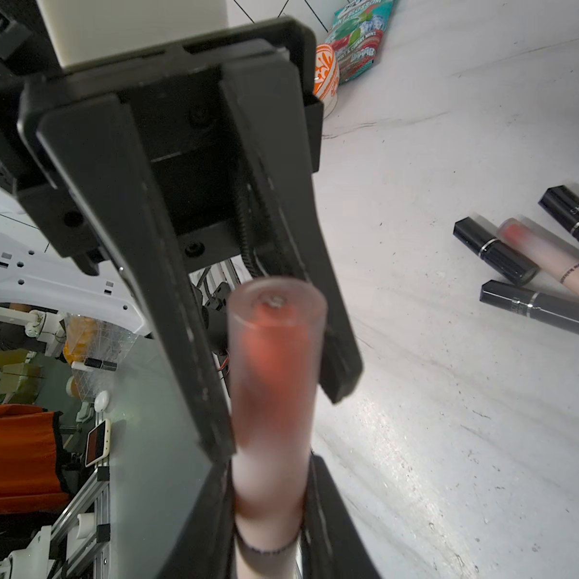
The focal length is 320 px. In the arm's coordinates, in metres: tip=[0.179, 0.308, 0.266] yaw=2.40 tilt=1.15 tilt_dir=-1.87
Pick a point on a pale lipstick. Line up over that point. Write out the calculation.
Pale lipstick: pixel (559, 260)
Going straight down, the gripper lands at: (490, 479)
Gap right in the picture ≈ 0.091 m
Gap up in the picture ≈ 0.139 m
Picture right, in the arm's axes = (cos(yaw), sin(yaw)) = (cos(2.40), sin(2.40)) = (-0.737, 0.675)
Picture up, in the arm's axes = (-sin(yaw), cos(yaw)) = (-0.675, -0.737)
Move = gap right × picture right + gap up × picture up = 0.091 × (-0.737, 0.675) + 0.139 × (-0.675, -0.737) = (-0.161, -0.041) m
Target = tip + move = (0.179, 0.308) + (-0.161, -0.041) = (0.018, 0.267) m
Distance to move = √((-0.161)² + (-0.041)²) = 0.166 m
Already lined up (within 0.02 m)? 0.166 ≥ 0.02, so no
